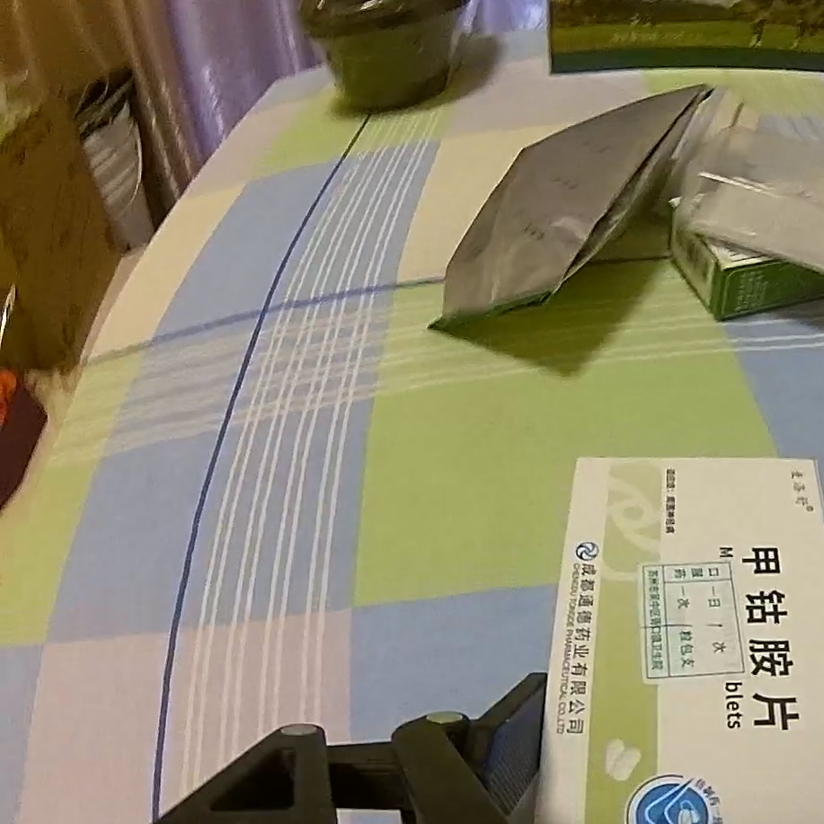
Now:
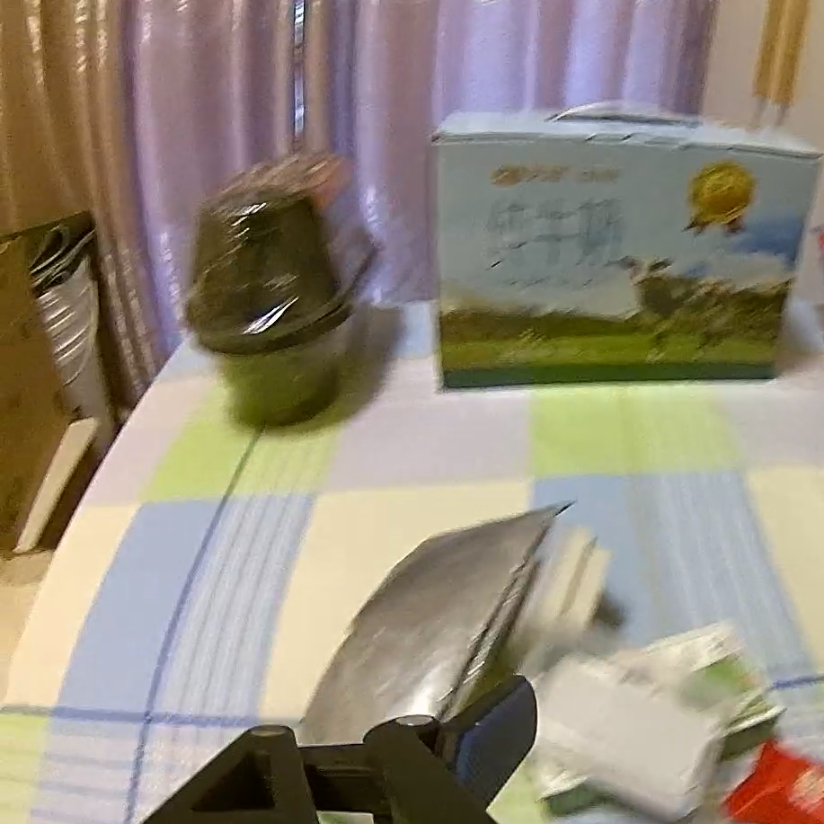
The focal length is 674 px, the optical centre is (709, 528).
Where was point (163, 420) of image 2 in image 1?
[262, 132]
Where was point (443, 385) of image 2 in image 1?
[555, 71]
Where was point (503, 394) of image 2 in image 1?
[613, 73]
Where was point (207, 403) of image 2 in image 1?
[307, 113]
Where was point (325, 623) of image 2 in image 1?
[464, 211]
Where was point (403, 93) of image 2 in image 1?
out of view
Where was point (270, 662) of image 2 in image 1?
[406, 243]
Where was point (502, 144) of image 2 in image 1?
out of view
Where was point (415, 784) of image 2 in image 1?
on the gripper
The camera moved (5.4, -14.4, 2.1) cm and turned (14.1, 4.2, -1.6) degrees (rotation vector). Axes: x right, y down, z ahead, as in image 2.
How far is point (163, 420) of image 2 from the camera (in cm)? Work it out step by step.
Match in image 1: (262, 132)
Lens distortion: too large to triangulate
Depth by eye ≈ 40.2 cm
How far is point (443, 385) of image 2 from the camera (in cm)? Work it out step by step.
Match in image 1: (555, 71)
Lens distortion: too large to triangulate
Depth by eye ≈ 47.6 cm
